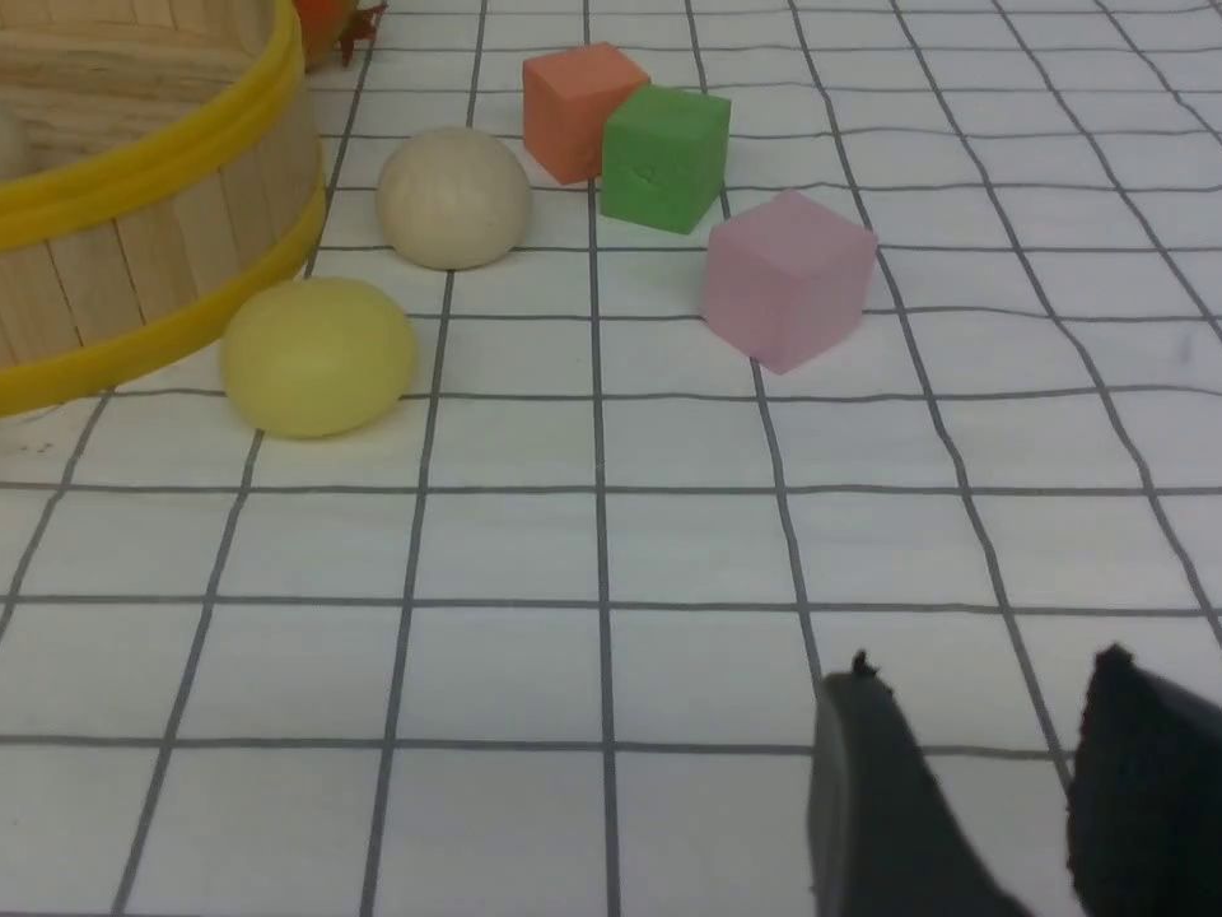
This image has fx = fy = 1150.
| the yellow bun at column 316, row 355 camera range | 30.6 cm. |
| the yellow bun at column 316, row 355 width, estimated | 5.4 cm. |
